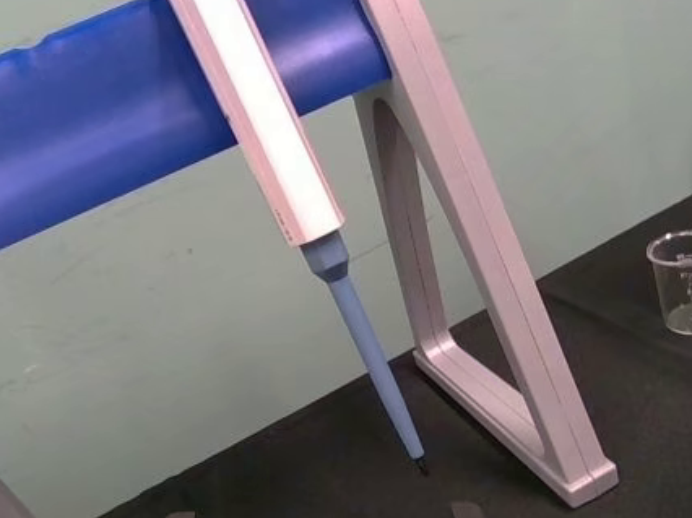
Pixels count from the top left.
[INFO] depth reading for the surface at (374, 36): 263 mm
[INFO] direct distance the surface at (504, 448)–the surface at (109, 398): 471 mm
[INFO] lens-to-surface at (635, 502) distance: 266 mm
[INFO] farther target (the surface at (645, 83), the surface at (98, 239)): the surface at (645, 83)
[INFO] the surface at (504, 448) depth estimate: 322 mm
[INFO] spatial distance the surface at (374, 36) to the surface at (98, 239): 442 mm
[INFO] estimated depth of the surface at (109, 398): 657 mm
